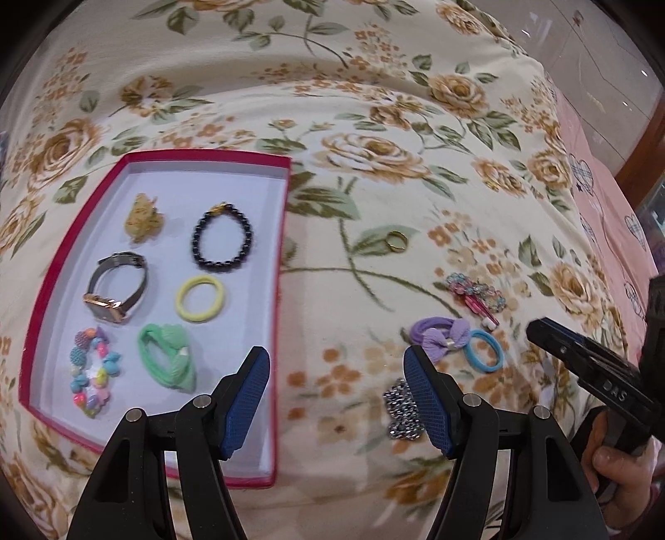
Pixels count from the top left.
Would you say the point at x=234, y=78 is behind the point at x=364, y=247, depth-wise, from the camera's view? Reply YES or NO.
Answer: YES
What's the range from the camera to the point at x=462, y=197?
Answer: 12.1 in
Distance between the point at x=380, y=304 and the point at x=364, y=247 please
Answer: 2.3 in
